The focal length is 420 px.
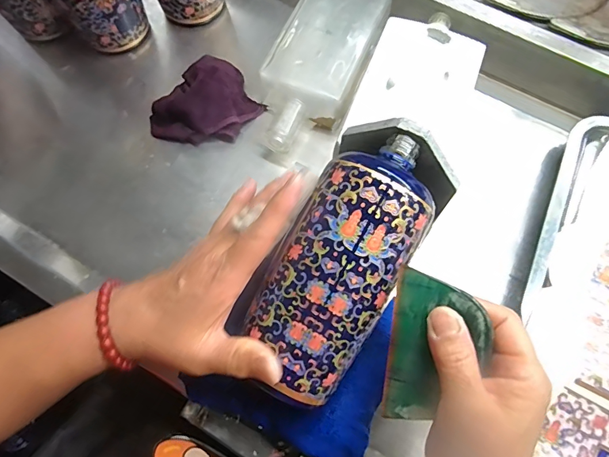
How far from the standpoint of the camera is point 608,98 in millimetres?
425

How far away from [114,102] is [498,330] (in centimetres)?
43.5

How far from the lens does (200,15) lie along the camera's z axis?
484mm

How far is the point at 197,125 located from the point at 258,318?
235mm

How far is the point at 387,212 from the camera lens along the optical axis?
25.7 cm

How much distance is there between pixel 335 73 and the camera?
0.41 m

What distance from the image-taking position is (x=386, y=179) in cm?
25.7

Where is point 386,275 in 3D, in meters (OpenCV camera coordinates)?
(0.051, 0.029, 0.262)

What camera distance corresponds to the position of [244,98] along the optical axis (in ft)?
1.47

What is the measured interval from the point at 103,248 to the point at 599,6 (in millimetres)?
593

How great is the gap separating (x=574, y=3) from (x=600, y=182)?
0.713 ft

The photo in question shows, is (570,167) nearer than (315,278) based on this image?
No

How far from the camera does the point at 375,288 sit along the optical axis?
261 millimetres

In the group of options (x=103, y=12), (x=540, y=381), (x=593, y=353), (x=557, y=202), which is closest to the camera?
(x=540, y=381)

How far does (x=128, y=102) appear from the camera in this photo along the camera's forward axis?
46.0 cm

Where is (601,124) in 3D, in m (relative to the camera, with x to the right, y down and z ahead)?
(0.297, -0.104, 0.418)

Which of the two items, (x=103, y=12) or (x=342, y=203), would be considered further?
(x=103, y=12)

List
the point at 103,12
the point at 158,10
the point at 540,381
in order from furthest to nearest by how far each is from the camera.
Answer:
the point at 158,10 > the point at 103,12 > the point at 540,381

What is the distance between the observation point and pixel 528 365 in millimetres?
233

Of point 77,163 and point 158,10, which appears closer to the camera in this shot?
point 77,163

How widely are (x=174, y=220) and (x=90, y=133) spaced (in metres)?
0.15

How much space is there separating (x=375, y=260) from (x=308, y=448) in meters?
0.15

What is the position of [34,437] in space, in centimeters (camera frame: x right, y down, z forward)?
(-25.3, 19.6, 39.1)
